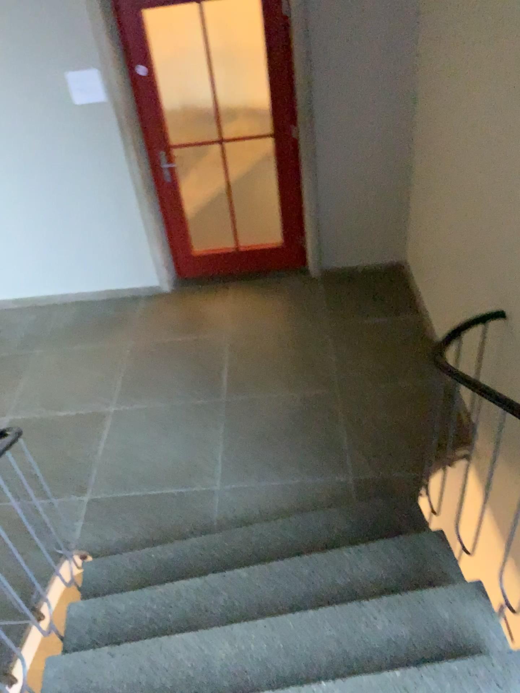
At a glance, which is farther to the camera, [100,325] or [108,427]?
[100,325]

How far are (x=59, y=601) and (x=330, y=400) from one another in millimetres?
1839

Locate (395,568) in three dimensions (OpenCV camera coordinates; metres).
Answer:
(0.55, 0.93, 2.35)

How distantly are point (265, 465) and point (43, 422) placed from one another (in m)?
1.48

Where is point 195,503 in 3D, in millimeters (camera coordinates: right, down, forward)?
(-339, 873, 3078)

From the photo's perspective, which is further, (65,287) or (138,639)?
(65,287)

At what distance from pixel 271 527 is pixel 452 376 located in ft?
3.71

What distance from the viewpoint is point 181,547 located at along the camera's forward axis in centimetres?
273

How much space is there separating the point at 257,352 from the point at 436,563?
201 cm

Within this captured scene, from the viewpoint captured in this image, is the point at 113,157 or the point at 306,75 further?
the point at 113,157

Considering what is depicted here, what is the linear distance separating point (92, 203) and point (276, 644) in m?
3.32

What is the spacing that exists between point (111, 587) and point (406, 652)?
1.30 meters

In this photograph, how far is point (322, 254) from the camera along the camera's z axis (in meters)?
4.50

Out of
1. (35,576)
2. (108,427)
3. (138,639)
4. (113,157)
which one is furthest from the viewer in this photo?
(113,157)

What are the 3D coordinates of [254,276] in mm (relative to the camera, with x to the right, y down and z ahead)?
(-35, -518, 4770)

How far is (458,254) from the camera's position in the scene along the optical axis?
3.22 m

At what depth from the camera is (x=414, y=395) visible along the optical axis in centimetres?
352

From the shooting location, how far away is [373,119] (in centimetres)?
391

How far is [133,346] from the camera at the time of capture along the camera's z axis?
422 centimetres

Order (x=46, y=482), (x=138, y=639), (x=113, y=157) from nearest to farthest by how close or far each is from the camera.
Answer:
(x=138, y=639) → (x=46, y=482) → (x=113, y=157)

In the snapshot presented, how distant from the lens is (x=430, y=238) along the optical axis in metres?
3.75

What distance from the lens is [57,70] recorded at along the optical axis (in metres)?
3.70

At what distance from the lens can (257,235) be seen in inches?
186
